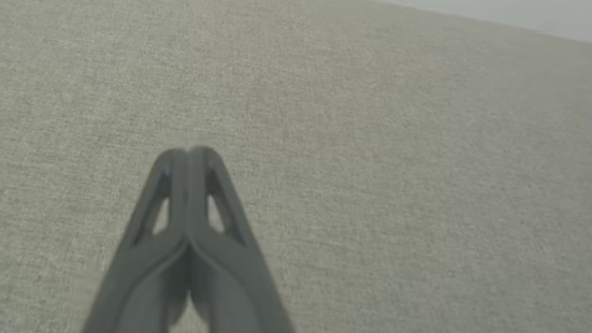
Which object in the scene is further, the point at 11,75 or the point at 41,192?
the point at 11,75

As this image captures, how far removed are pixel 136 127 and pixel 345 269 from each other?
12.3 cm

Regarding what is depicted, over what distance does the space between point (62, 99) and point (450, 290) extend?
20.9 cm

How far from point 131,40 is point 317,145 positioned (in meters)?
0.14

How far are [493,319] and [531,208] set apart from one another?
0.08 metres

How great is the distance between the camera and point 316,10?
431 mm

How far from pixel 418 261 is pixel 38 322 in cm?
16.1

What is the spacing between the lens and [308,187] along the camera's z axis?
26.2 centimetres

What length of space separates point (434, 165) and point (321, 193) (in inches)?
2.88

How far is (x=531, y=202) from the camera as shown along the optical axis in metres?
0.30

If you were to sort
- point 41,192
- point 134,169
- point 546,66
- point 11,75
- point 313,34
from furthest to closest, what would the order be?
1. point 546,66
2. point 313,34
3. point 11,75
4. point 134,169
5. point 41,192

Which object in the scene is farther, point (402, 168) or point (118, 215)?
point (402, 168)

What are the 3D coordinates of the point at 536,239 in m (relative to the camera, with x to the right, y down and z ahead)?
(0.115, 0.034, 0.276)

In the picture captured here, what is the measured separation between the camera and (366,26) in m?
0.42

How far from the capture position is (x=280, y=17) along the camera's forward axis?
0.40 metres

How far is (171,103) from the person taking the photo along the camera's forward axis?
0.28 metres

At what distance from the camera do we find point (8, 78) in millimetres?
265

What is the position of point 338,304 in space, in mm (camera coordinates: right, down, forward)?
(17, 55, 222)

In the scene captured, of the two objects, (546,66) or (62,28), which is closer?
(62,28)

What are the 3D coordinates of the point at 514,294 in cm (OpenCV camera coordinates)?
(9.4, 5.5, 24.9)

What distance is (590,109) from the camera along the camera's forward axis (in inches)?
15.42

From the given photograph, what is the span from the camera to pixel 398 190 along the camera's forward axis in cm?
27.7

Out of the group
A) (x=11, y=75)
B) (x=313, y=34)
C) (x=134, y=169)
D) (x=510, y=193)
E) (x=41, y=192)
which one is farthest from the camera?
(x=313, y=34)
